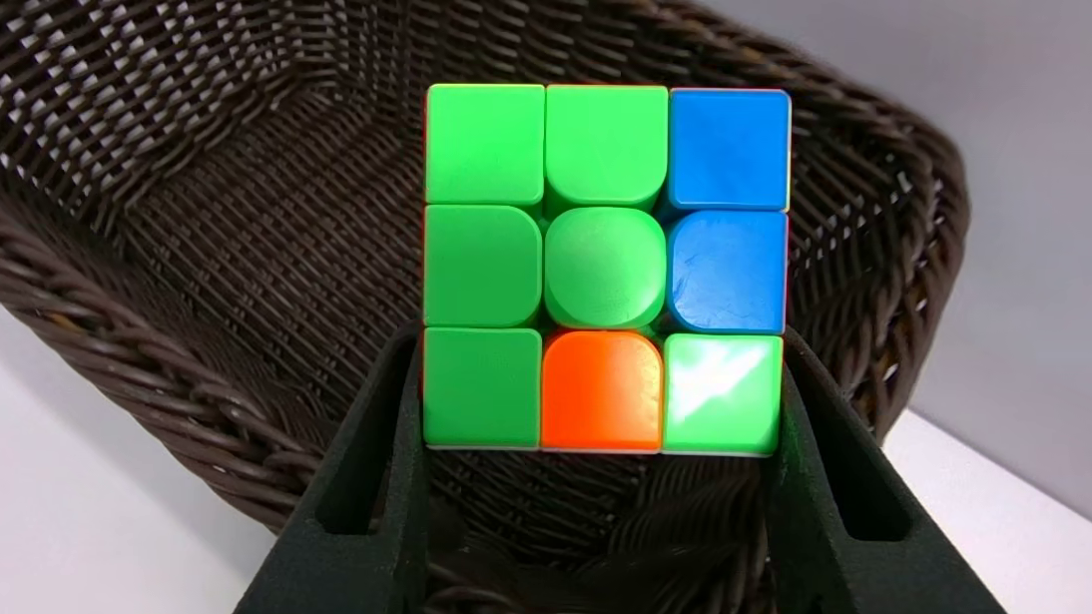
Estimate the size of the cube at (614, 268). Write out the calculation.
Actual size ~ 2.1 cm
Opposite edges: (544, 268), (667, 268)
Apparent size = 667 - 544 = 123 px
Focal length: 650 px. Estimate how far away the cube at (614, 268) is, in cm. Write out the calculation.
Distance = focal length * actual size / apparent size = 650 * 2.1 / 123 = 11.1 cm
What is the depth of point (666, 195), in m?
0.110
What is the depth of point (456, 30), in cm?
25.5
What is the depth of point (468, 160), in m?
0.110
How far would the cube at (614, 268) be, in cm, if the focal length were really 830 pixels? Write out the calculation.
Distance = focal length * actual size / apparent size = 830 * 2.1 / 123 = 14.2 cm
